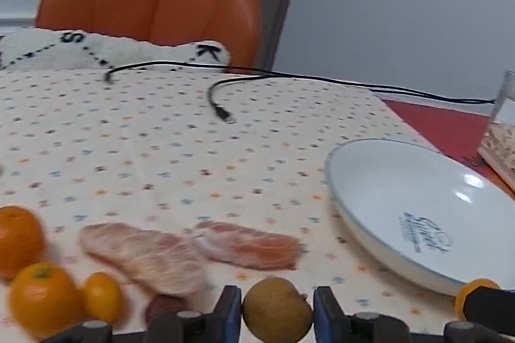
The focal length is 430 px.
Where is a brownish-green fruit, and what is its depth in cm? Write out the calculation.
Pixel: (276, 313)
Endpoints: (254, 335), (298, 291)
Span in pixels = sqrt((298 - 254)**2 + (335 - 291)**2) = 62 px
Physical span ~ 2.1 cm
Distance from the camera = focal length * physical span / span in pixels = 430 * 2.1 / 62 = 14.6 cm
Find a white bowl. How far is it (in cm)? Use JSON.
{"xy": [437, 223], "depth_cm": 37.4}
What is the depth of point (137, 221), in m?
0.28
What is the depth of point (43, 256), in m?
0.23
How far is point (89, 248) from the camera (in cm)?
23.8
